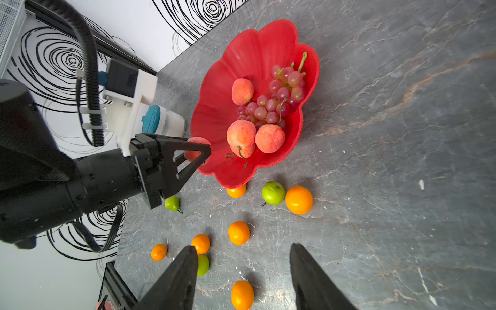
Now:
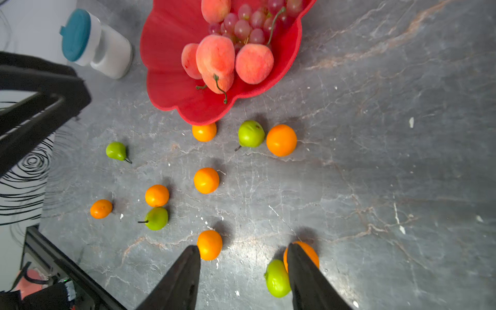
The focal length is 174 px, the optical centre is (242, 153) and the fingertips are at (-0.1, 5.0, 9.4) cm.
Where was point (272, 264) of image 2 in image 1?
out of view
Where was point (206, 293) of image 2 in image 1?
out of view
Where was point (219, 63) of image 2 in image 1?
[242, 138]
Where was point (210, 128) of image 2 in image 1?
[240, 187]
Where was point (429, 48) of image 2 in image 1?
[426, 116]
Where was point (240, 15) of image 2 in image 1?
[259, 103]
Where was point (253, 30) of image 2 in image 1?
[269, 113]
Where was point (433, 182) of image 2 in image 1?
[457, 248]
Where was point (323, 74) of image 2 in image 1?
[331, 139]
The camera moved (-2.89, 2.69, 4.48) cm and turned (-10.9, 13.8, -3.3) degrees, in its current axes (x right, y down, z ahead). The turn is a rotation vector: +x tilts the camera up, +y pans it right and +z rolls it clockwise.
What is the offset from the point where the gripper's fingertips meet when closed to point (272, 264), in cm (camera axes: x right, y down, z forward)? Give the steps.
Match in image 1: out of view, so can't triangulate
Depth ≈ 18.0 cm
Right of the camera ≈ 3.1 cm
Down from the camera ≈ 10.7 cm
From the fingertips = (right, down, depth) - fingertips = (3.1, 10.7, 18.0) - (-0.1, 5.0, 9.4) = (3.2, 5.7, 8.6) cm
Between the fingers? no
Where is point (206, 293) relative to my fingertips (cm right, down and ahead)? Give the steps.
Match in image 1: out of view, so can't triangulate
Depth ≈ 23.2 cm
Right of the camera ≈ -4.8 cm
Down from the camera ≈ 17.4 cm
From the fingertips = (right, down, depth) - fingertips = (-4.8, 17.4, 23.2) - (-0.1, 5.0, 9.4) = (-4.7, 12.4, 13.8) cm
Between the fingers? no
